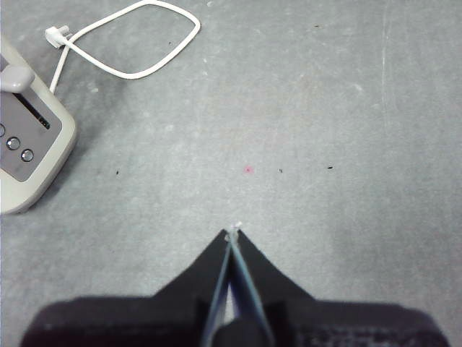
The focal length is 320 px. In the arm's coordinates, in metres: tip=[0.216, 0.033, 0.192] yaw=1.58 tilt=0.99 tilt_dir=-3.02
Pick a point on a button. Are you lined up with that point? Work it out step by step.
Button: pixel (13, 142)
Spot straight below the gripper: (268, 322)
Offset right in the image ≈ -0.239 m
Offset up in the image ≈ 0.151 m
Image right, in the arm's axes = (cos(yaw), sin(yaw)) = (cos(1.58), sin(1.58)) = (-0.009, 1.000)
Image up, in the arm's axes = (-sin(yaw), cos(yaw)) = (-1.000, -0.009)
Move = offset right × image right + offset up × image up = -0.239 × (-0.009, 1.000) + 0.151 × (-1.000, -0.009) = (-0.149, -0.240) m
Target = tip + move = (0.216, 0.033) + (-0.149, -0.240) = (0.067, -0.207) m
Length of the move = √((-0.149)² + (-0.240)²) = 0.282 m
Lined up (within 0.02 m)? 0.282 ≥ 0.02, so no
